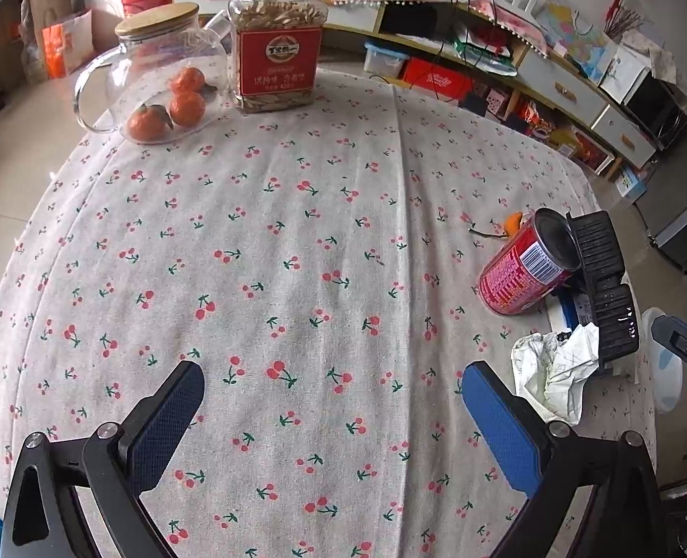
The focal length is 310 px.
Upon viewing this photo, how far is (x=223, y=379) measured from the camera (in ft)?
0.555

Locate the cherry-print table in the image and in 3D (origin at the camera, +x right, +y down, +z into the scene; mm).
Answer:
(293, 248), at (-36, -22, 219)

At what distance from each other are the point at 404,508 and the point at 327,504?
0.159 feet

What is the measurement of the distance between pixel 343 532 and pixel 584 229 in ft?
0.812

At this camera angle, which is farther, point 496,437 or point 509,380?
point 509,380

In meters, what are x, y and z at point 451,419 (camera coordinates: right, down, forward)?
(0.074, 0.096, 0.186)

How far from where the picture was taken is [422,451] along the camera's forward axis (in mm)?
170

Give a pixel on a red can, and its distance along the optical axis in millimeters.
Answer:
(526, 267), 185 millimeters

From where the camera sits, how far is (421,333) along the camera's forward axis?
0.681 feet

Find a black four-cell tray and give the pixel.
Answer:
(602,288)

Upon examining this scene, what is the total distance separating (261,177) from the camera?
0.801 feet

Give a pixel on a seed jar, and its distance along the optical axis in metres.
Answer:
[276,41], 0.218 metres

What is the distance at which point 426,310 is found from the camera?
21.7cm

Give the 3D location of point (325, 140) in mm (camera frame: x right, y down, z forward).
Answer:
(-17, -135, 280)

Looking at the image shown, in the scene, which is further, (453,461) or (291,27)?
(291,27)

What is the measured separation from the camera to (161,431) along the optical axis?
0.231ft

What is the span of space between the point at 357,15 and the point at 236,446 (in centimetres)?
115.5

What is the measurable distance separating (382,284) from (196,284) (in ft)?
0.425

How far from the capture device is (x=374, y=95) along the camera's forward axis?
33.7cm

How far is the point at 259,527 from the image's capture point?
0.131m

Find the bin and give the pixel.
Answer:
[667,368]

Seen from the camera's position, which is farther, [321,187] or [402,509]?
[321,187]
